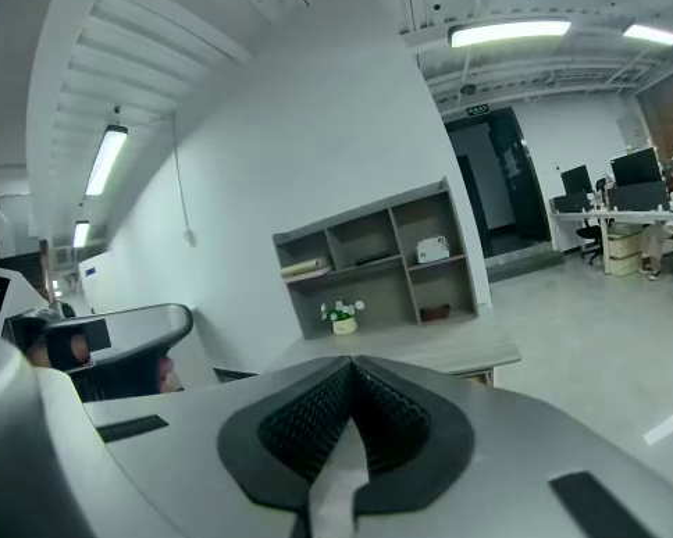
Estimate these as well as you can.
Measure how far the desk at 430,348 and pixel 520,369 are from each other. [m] 1.153 meters.
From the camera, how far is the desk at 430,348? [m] 0.718 meters.
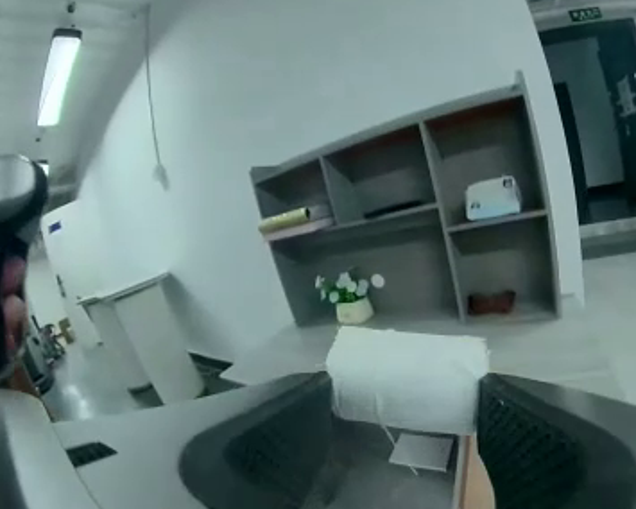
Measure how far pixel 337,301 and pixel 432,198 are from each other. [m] 0.455 meters.
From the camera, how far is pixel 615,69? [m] 1.582 meters.
